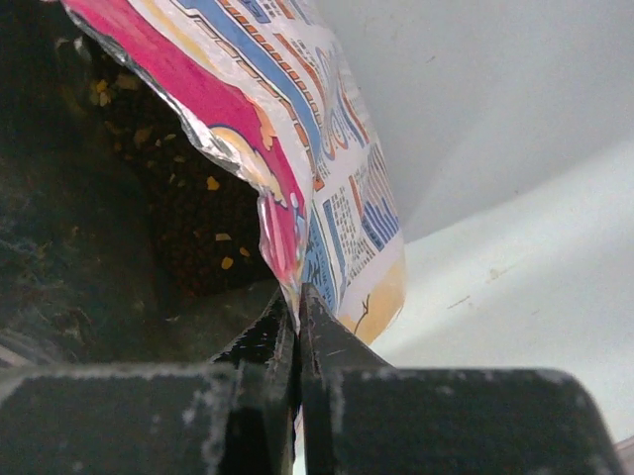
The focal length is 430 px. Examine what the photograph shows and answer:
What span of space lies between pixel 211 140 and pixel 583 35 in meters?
0.44

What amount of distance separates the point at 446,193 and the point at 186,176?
25.1 centimetres

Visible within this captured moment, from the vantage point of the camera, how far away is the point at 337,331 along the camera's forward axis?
98mm

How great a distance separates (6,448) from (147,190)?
295 mm

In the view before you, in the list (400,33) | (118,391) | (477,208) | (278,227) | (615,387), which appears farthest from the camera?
(615,387)

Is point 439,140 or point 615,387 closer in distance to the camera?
point 439,140

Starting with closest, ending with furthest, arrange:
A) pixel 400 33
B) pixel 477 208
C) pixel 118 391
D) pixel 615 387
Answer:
pixel 118 391, pixel 400 33, pixel 477 208, pixel 615 387

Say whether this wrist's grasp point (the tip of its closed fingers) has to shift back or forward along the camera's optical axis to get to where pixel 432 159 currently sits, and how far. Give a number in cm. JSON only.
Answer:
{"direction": "forward", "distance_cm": 26.8}

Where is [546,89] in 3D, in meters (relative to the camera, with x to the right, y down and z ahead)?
(0.216, -0.140, 0.409)

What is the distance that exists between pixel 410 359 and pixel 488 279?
0.12 meters

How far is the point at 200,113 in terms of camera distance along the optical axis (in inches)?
3.76

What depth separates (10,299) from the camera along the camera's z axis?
5.87 inches

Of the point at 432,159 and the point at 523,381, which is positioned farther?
the point at 432,159

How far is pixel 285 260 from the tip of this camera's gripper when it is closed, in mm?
46

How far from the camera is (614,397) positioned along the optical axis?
1.589ft

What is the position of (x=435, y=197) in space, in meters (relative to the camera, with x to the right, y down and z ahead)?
(0.116, -0.039, 0.425)

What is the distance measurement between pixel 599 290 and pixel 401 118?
0.913 feet

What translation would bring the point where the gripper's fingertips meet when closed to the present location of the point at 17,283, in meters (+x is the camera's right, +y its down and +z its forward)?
(-0.108, 0.000, 0.009)

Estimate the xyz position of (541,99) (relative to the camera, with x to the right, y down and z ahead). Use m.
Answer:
(0.212, -0.131, 0.411)

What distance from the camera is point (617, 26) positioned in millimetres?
401

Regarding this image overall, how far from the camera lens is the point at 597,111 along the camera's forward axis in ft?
1.37

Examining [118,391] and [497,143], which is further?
[497,143]

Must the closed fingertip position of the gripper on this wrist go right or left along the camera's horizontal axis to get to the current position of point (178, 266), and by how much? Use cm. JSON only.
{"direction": "left", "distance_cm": 9.3}

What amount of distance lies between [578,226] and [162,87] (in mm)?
458

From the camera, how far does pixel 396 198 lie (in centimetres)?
42.2

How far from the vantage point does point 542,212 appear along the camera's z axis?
434mm

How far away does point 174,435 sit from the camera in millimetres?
31
